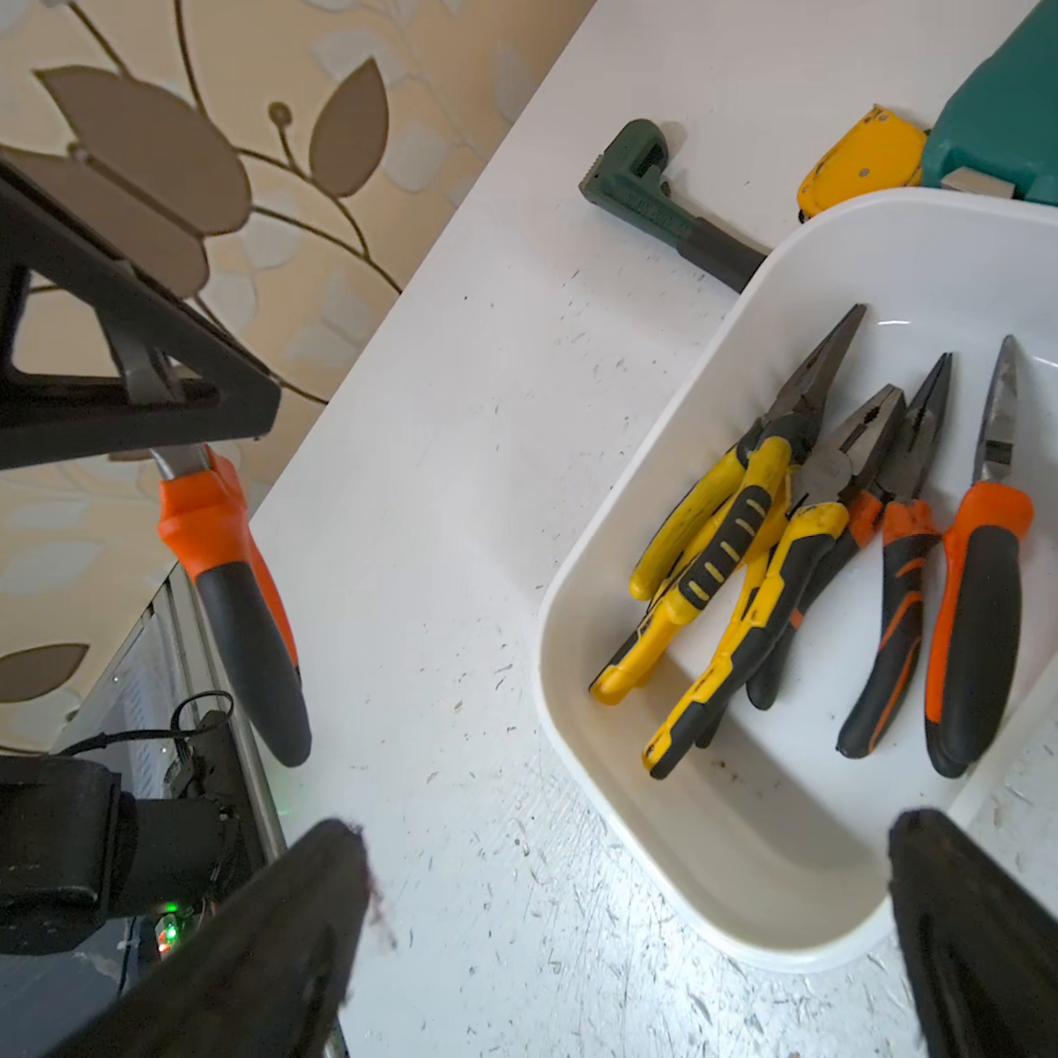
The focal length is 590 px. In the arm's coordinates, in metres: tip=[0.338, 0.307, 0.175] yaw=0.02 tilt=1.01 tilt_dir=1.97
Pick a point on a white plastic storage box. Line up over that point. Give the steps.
White plastic storage box: pixel (764, 926)
Going straight down, the gripper lands at: (837, 835)
Gap right in the image ≈ -0.017 m
Gap up in the image ≈ -0.024 m
Image right, in the arm's axes = (cos(yaw), sin(yaw)) = (cos(0.02), sin(0.02)) = (1.000, 0.020)
Image up, in the arm's axes = (-sin(yaw), cos(yaw)) = (-0.020, 1.000)
Move = gap right · image right + gap up · image up = -0.017 · (1.000, 0.020) + (-0.024) · (-0.020, 1.000) = (-0.017, -0.024) m
Target = tip + move = (0.338, 0.307) + (-0.017, -0.024) = (0.321, 0.283) m
Distance to move = √((-0.017)² + (-0.024)²) = 0.029 m
Lined up before the move (within 0.02 m)? 0.029 ≥ 0.02, so no
